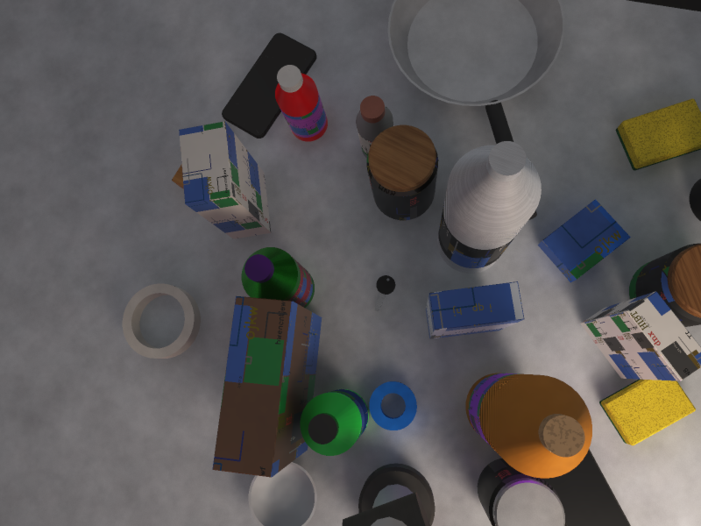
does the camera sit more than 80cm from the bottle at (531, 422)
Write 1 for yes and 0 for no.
0
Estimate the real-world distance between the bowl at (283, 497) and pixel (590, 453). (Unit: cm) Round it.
About 39cm
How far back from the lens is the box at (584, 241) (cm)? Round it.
About 72cm
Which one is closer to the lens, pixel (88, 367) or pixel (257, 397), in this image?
Pixel (257, 397)
